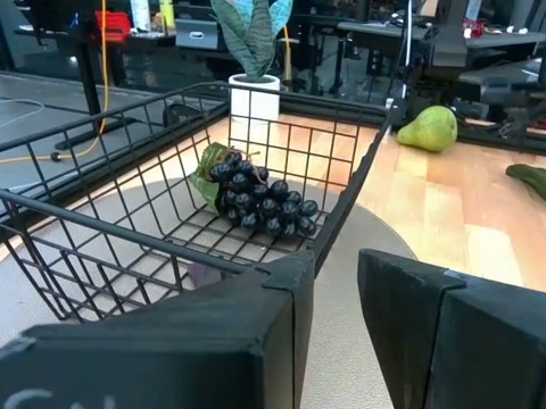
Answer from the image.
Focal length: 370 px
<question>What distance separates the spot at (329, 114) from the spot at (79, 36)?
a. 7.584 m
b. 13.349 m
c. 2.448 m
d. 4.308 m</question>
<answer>c. 2.448 m</answer>
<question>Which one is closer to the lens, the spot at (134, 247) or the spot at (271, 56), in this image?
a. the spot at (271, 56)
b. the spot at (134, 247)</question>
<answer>b. the spot at (134, 247)</answer>
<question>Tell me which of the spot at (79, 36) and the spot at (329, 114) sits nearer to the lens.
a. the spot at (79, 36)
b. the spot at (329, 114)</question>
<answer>b. the spot at (329, 114)</answer>
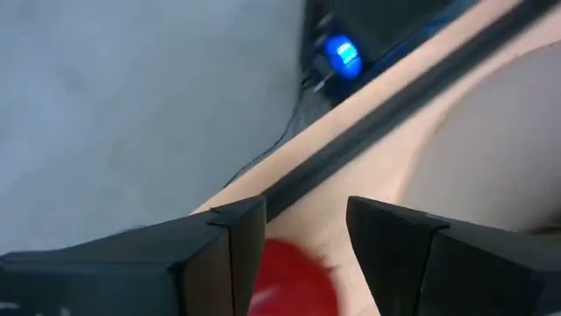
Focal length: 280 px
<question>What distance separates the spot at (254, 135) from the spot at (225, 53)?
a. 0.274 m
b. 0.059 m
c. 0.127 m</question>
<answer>a. 0.274 m</answer>
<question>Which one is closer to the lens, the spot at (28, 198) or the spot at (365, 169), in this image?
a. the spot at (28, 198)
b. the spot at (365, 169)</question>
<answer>b. the spot at (365, 169)</answer>
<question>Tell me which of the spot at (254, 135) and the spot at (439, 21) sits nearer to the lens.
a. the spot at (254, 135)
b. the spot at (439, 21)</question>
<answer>b. the spot at (439, 21)</answer>
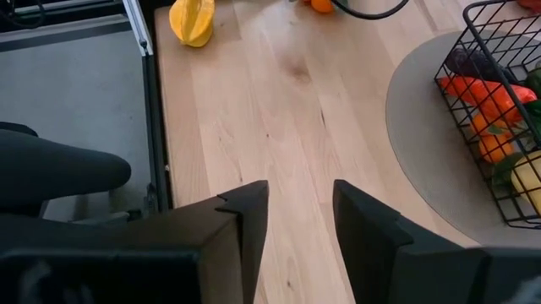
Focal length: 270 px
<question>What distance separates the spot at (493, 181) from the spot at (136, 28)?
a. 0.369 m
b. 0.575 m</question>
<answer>b. 0.575 m</answer>
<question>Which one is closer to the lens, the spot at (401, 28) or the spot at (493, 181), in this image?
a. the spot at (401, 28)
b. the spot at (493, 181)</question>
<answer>b. the spot at (493, 181)</answer>
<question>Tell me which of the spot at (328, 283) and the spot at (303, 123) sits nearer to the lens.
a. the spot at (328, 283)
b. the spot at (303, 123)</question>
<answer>a. the spot at (328, 283)</answer>
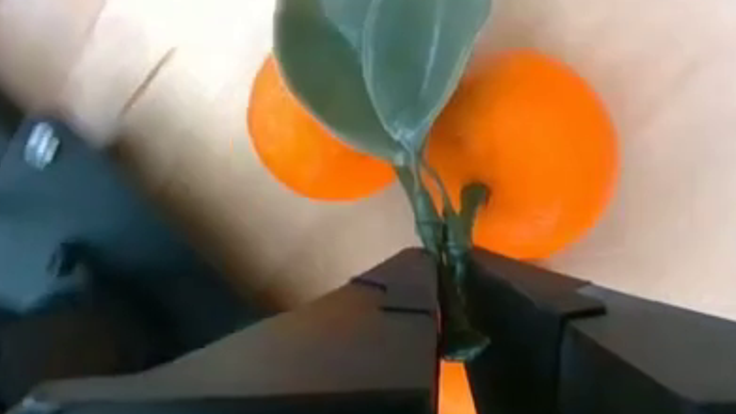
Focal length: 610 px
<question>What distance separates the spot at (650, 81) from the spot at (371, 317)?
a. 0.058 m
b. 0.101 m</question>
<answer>b. 0.101 m</answer>
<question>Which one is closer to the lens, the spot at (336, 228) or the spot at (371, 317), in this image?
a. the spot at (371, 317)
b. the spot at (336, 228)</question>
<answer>a. the spot at (371, 317)</answer>
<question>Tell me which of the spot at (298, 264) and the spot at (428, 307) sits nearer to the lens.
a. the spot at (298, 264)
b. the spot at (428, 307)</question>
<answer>b. the spot at (428, 307)</answer>
